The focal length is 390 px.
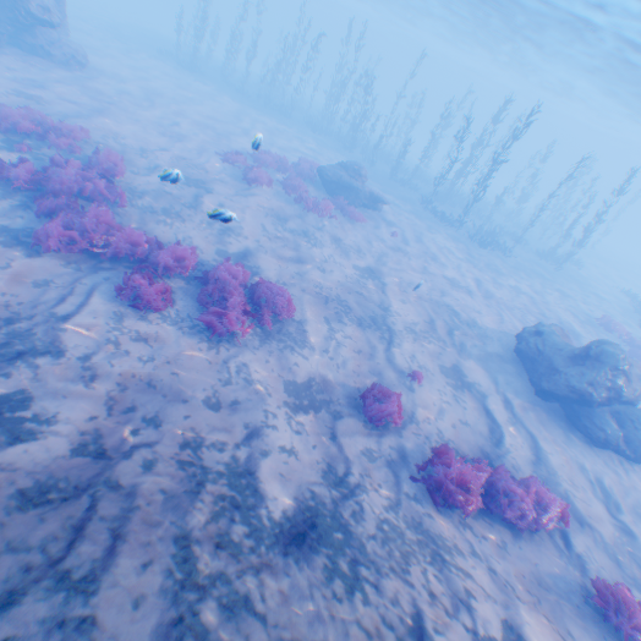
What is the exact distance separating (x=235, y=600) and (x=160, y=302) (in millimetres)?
6336

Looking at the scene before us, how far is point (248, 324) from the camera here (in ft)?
31.5

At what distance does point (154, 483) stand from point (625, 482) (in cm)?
1202

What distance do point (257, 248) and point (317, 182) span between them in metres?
10.6

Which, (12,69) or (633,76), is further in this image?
(633,76)

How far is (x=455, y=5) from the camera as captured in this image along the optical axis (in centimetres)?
3174

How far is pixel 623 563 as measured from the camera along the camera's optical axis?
803cm

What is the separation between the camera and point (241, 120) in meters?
26.6

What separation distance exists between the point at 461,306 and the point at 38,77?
21252 millimetres

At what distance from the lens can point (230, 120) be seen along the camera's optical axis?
25374mm

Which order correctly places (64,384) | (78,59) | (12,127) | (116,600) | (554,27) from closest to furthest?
(116,600)
(64,384)
(12,127)
(78,59)
(554,27)

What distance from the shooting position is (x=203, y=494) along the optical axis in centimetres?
513

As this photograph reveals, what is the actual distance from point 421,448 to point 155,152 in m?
15.2

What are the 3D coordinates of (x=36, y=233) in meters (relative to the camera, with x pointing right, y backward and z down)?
(-6.71, -9.27, -2.07)

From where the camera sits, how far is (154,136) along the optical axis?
690 inches

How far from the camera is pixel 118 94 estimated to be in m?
20.2

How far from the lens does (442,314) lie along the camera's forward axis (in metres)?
14.6

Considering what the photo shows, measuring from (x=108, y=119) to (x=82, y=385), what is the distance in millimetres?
15318

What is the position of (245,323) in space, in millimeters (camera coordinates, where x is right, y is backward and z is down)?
(-1765, -9241, 66)

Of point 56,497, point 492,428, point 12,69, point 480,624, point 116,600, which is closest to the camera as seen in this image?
point 116,600

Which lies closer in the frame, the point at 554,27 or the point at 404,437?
the point at 404,437

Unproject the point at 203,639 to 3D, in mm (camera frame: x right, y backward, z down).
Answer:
(-1016, -3460, 2778)

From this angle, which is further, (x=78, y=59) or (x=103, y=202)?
(x=78, y=59)
